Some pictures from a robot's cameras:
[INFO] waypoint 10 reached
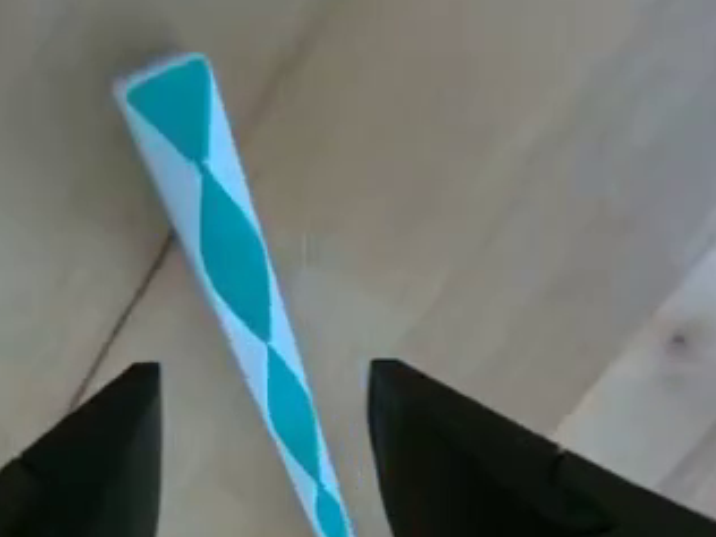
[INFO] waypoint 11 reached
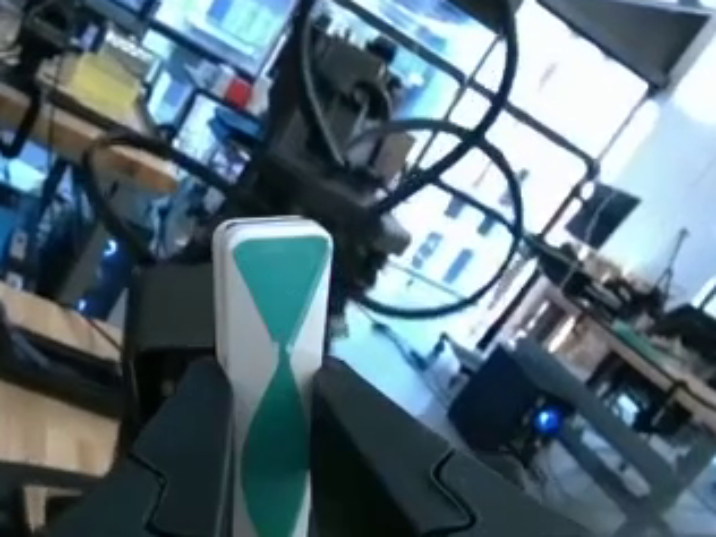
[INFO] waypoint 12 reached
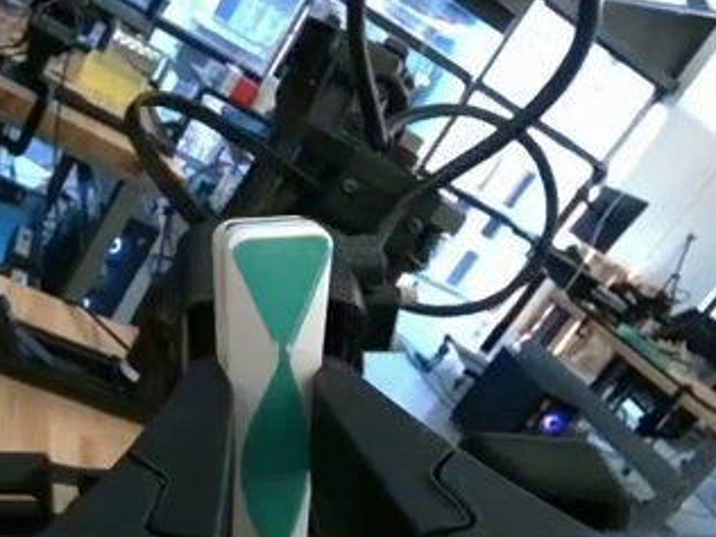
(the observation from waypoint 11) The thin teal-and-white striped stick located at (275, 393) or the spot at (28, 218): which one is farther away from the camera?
spot at (28, 218)
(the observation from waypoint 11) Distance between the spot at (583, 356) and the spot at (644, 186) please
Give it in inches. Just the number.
58.7
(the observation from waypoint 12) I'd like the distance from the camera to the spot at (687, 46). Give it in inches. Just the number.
206.8
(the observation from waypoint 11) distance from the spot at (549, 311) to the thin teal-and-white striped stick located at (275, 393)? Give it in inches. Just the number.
174.9
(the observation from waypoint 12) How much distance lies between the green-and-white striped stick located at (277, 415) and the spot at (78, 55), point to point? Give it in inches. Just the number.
70.9
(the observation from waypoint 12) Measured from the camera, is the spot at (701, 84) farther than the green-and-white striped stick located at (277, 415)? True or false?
true
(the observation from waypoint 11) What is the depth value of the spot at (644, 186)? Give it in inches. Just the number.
199.5
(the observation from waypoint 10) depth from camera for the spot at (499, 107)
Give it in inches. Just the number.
5.3
